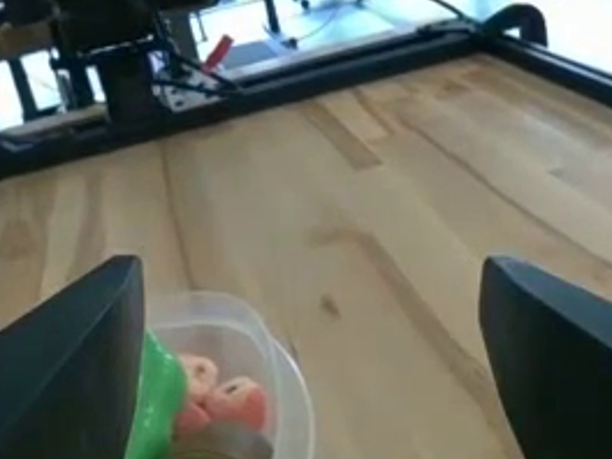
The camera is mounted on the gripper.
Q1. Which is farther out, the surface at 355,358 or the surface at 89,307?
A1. the surface at 355,358

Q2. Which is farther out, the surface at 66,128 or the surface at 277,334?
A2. the surface at 66,128

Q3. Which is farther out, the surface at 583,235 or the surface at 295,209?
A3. the surface at 295,209

